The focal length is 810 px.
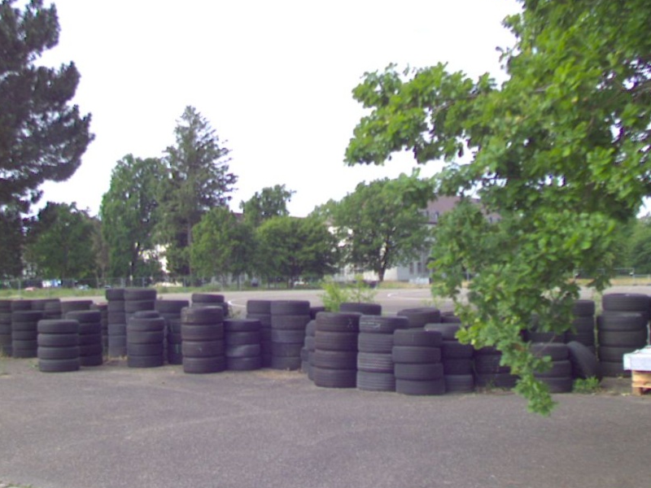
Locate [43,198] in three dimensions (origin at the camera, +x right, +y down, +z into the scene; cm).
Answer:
(-749, -119, 2106)

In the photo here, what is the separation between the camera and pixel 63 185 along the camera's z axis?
23592 millimetres

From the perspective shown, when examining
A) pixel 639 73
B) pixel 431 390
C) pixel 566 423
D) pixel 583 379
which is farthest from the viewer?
pixel 583 379

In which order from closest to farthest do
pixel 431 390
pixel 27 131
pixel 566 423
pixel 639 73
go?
pixel 639 73, pixel 566 423, pixel 431 390, pixel 27 131

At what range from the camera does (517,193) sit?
4.79 m

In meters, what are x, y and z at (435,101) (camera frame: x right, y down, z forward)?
(0.77, -0.98, 5.89)

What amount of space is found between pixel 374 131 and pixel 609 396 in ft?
19.1

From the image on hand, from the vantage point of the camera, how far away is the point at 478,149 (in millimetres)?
5736

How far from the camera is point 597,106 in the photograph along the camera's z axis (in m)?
4.54

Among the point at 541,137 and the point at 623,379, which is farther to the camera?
the point at 623,379

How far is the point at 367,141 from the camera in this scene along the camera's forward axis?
21.0 feet

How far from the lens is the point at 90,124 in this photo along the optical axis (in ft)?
73.1

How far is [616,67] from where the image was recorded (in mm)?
4677

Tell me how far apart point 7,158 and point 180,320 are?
6.65 metres

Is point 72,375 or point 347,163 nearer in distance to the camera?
point 347,163

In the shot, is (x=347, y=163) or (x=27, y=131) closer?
(x=347, y=163)

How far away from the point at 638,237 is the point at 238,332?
907 cm

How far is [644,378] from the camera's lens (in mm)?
11628

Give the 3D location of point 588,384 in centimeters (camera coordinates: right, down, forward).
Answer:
(339, 178, 1080)

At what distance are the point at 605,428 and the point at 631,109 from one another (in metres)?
4.33

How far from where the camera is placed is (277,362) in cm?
1306

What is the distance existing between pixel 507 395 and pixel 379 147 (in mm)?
6059

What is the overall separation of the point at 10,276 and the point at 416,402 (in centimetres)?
1557
